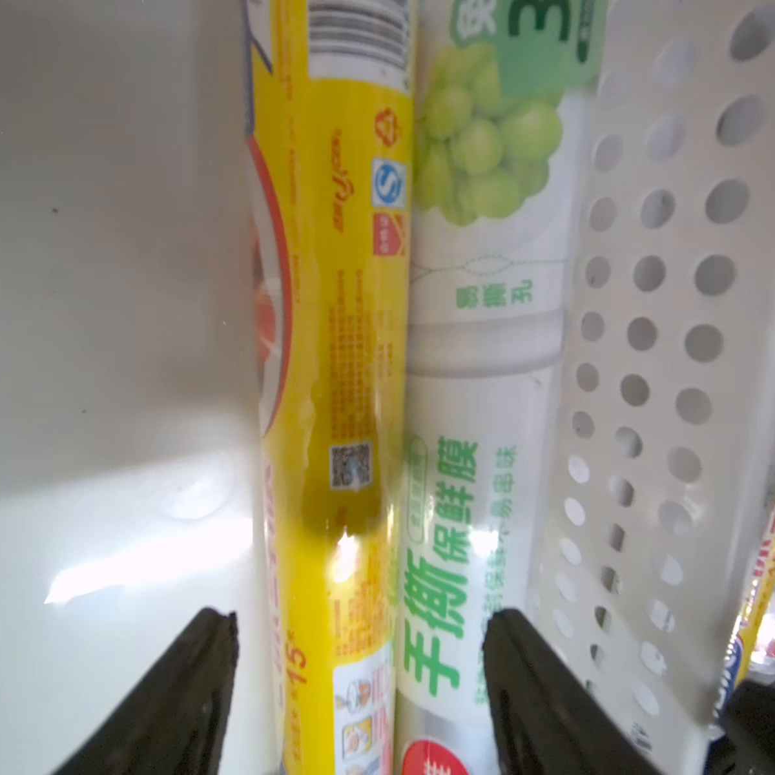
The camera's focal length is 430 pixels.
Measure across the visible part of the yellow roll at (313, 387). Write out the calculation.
Physical size ≈ 3.6 cm
Opposite edges: (261, 387), (404, 387)
Apparent size = 404 - 261 = 143 px
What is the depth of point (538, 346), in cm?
11.3
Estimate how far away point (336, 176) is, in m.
0.09
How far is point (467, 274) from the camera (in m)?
0.11
